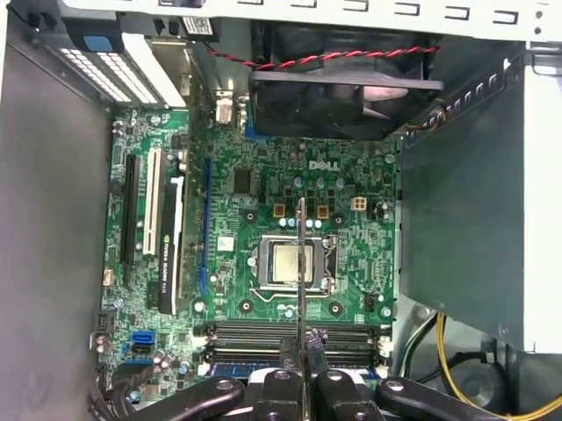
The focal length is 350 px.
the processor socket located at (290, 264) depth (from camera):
0.288 m
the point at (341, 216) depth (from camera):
0.298 m
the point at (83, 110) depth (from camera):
0.255 m
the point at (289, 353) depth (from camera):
0.140 m
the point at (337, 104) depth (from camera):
0.189 m
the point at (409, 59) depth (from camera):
0.161 m
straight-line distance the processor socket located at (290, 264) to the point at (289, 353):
0.149 m
